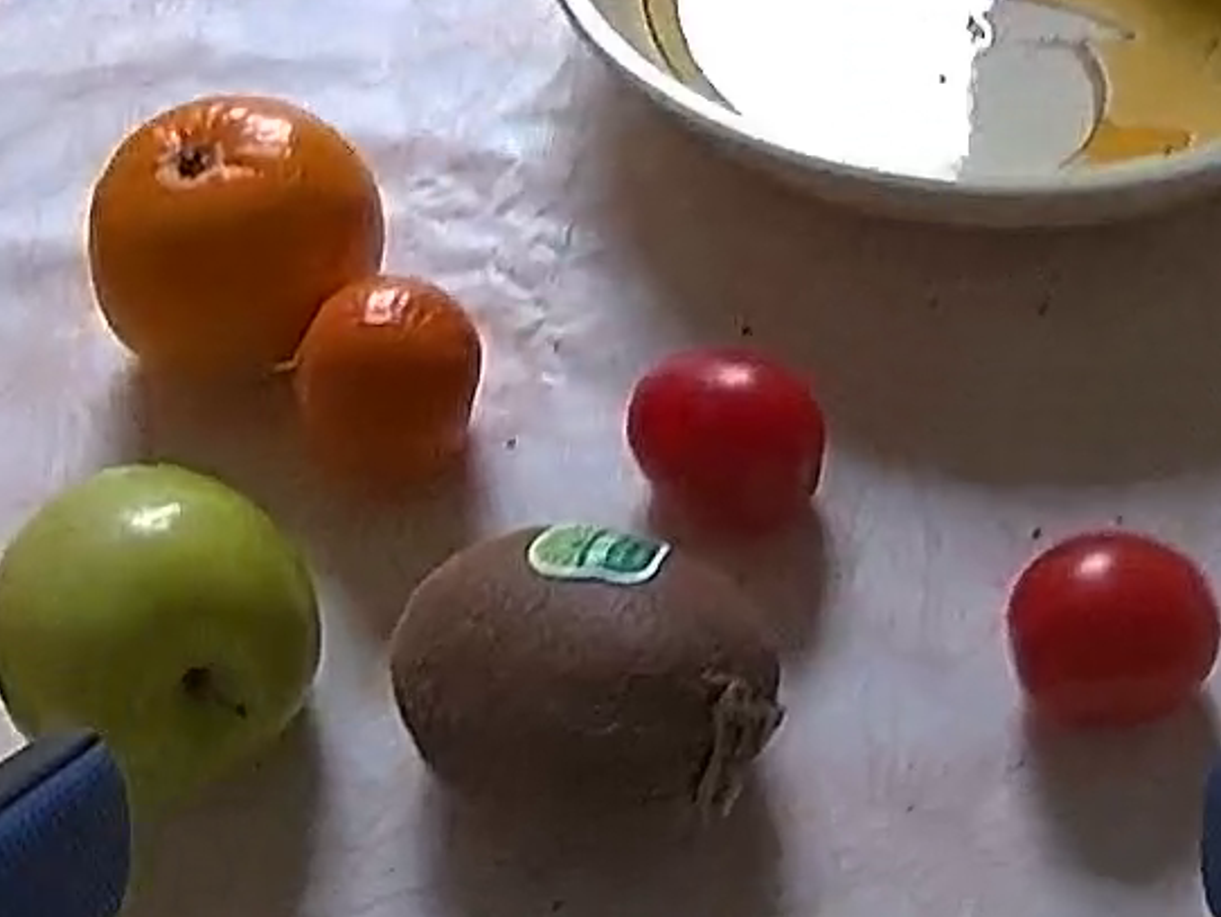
where is the labelled kiwi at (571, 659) relative to the camera? answer as x, y, z in inches, using x right, y down, z forward. Answer: (-0.4, 1.7, 9.4)
Please provide the camera-relative position of the green apple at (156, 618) as an (x, y, z) triple in inches, using the convention x right, y down, z forward. Answer: (-3.0, 1.6, 9.8)
